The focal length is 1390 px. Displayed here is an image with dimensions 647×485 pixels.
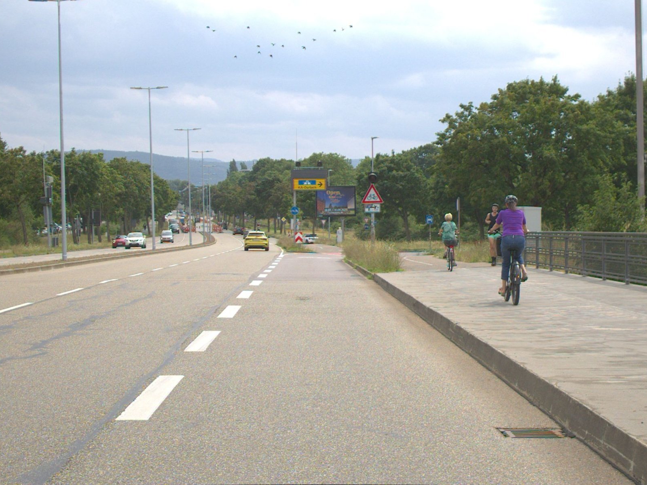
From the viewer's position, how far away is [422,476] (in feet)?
28.1

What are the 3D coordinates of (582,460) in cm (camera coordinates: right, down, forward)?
(173, 145, 926)

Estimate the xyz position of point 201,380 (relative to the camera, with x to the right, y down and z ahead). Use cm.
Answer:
(-120, 134, 1360)

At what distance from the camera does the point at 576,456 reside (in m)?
9.39

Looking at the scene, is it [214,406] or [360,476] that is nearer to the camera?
[360,476]

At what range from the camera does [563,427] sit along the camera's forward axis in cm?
1064

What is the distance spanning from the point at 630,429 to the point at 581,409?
1.25m

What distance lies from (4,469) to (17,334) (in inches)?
389

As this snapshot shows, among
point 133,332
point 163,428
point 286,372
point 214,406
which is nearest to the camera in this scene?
point 163,428

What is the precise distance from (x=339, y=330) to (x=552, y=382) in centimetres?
826

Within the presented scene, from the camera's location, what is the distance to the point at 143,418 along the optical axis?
11.0 metres

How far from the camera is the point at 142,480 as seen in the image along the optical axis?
8359 millimetres

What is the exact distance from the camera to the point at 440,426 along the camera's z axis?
35.2ft

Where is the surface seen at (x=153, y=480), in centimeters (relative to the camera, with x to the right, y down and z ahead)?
(-103, 144, 843)

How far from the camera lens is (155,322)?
2073 cm

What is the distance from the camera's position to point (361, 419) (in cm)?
1109

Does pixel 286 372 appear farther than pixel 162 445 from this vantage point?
Yes

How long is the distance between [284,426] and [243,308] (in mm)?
13702

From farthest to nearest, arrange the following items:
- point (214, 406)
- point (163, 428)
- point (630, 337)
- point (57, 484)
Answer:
point (630, 337) → point (214, 406) → point (163, 428) → point (57, 484)

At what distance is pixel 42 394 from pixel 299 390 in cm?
235

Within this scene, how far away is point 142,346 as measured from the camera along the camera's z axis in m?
17.0

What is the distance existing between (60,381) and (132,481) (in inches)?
204

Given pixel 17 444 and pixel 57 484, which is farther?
pixel 17 444
